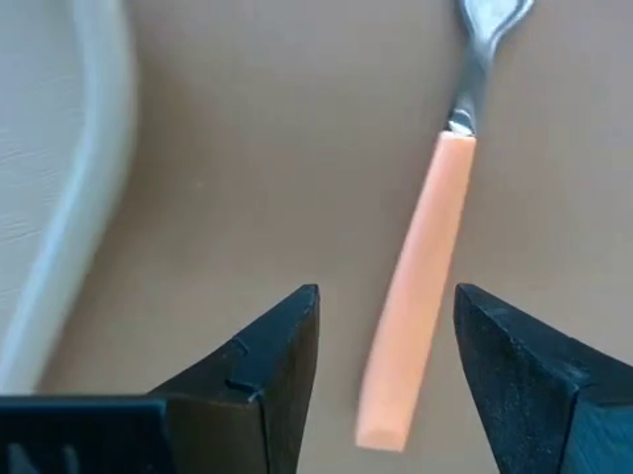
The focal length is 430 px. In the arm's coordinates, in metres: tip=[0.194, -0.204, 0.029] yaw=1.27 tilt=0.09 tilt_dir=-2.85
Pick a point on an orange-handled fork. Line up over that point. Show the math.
Orange-handled fork: at (417, 285)
Spot straight below the gripper: (395, 265)
Offset right in the image ≈ 0.007 m
Offset up in the image ≈ -0.006 m
Image right, in the arm's axes = (cos(yaw), sin(yaw)) = (cos(1.27), sin(1.27)) = (0.296, 0.955)
Image up, in the arm's axes = (-sin(yaw), cos(yaw)) = (-0.955, 0.296)
Move = offset right × image right + offset up × image up = 0.007 × (0.296, 0.955) + (-0.006) × (-0.955, 0.296) = (0.008, 0.005) m
New position = tip + move = (0.194, -0.204) + (0.008, 0.005) = (0.202, -0.199) m
Distance to move = √(0.008² + 0.005²) = 0.009 m
Lined up to begin with (within 0.02 m)? 0.009 < 0.02, so yes
